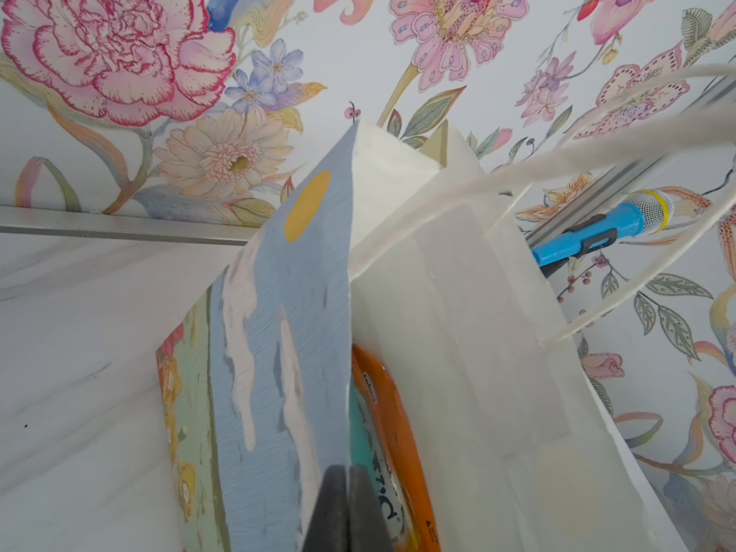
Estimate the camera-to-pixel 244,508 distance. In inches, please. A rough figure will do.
Depth: 6 inches.

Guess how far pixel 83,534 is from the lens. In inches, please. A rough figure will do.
Approximately 9 inches.

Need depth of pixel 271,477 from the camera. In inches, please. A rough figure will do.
It's 5 inches away.

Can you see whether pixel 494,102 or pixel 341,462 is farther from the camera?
It's pixel 494,102.

